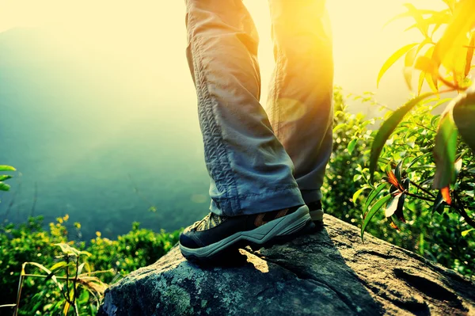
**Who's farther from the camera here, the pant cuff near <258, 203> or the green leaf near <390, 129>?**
The pant cuff.

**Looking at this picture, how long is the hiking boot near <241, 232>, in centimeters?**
Approx. 27.8 centimeters.

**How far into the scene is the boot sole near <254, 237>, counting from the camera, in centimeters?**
Approx. 68.6 centimeters.

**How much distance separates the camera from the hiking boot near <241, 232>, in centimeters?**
Approx. 70.4 centimeters.

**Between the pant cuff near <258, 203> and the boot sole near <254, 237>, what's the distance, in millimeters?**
Approx. 69 millimeters.

